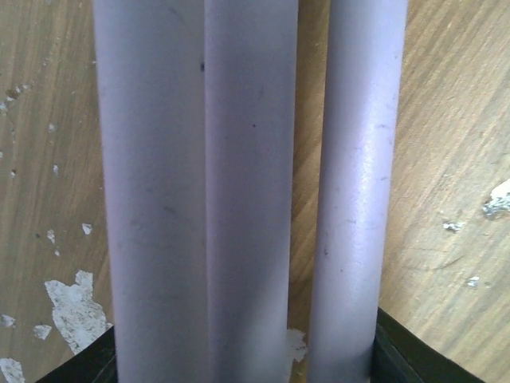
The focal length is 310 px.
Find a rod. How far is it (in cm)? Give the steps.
Location: (149, 41)
Endpoints: (105, 192), (204, 190)
Apparent span = sqrt((204 - 105)^2 + (192 - 190)^2) = 99 px
True span ≈ 1.7 cm
Distance from the camera = focal length * true span / apparent span = 310 * 1.7 / 99 = 5.3 cm
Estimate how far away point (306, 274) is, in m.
0.102
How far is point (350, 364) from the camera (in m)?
0.067
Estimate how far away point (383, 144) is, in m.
0.057
